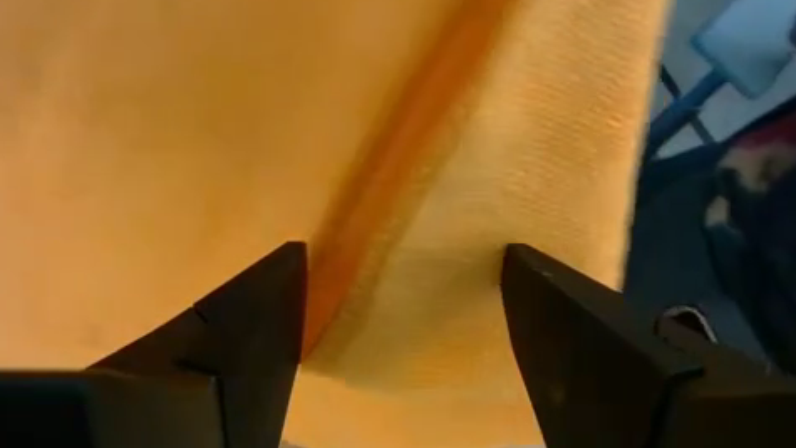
Is the orange cloth at x=230, y=59 found on the right side of the jaws from the camera's view? -> no
Quick check: fingertips to the orange cloth at x=230, y=59, along the approach axis, how far? -> 8.3 cm
